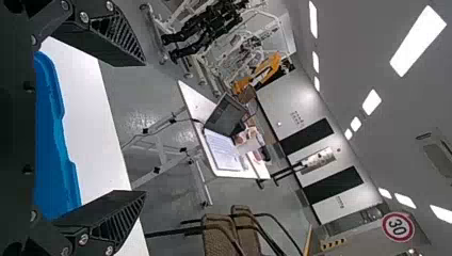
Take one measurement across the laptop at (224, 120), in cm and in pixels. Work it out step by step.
Physical size: about 40.7 cm
Endpoints: (223, 169), (226, 93)
Apparent size = sqrt((226 - 223)^2 + (169 - 93)^2) = 76 px
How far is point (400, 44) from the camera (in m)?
2.946
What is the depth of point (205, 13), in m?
3.150
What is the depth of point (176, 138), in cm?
253.8
